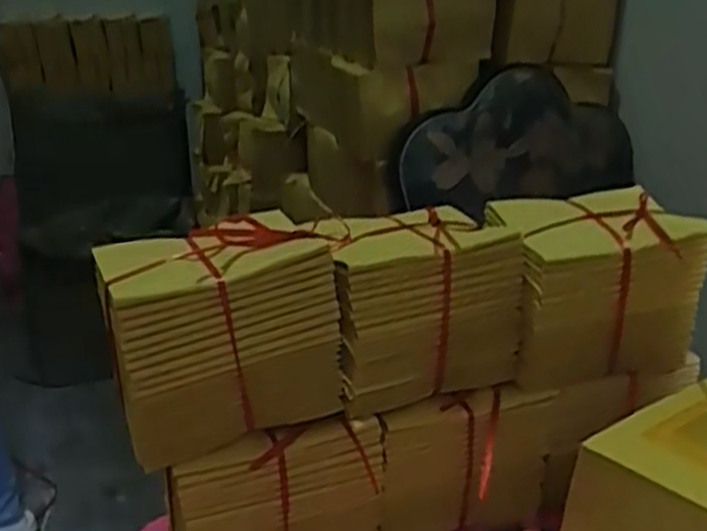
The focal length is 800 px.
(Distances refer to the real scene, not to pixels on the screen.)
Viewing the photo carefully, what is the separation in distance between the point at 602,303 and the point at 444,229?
0.147 metres

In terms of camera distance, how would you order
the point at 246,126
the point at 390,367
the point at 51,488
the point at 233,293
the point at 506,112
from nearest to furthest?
the point at 233,293 → the point at 390,367 → the point at 506,112 → the point at 246,126 → the point at 51,488

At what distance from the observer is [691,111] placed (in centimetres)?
151.3

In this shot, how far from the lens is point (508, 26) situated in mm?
1278

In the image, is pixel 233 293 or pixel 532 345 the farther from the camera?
pixel 532 345

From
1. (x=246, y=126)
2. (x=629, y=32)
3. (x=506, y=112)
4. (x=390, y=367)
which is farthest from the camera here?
(x=246, y=126)

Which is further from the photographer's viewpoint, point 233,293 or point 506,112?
point 506,112

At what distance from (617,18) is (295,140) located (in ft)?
2.038

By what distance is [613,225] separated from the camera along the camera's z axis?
67.7 cm

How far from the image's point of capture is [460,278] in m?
0.622

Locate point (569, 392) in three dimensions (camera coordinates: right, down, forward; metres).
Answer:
(0.185, 0.109, 0.687)

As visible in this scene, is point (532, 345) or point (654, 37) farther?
point (654, 37)

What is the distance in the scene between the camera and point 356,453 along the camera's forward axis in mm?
618

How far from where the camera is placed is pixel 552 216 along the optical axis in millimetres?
669

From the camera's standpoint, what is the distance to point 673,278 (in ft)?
2.193

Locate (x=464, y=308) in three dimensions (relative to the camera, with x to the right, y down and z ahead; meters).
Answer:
(0.087, 0.034, 0.628)

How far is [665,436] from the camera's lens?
23.02 inches

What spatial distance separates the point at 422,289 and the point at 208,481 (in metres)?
0.213

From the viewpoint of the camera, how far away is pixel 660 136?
1.541m

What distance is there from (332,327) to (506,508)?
0.829 feet

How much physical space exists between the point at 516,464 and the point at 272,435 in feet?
0.753

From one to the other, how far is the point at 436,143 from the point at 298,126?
0.379 metres

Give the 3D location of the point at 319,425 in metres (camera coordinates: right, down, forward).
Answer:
(-0.026, 0.122, 0.609)
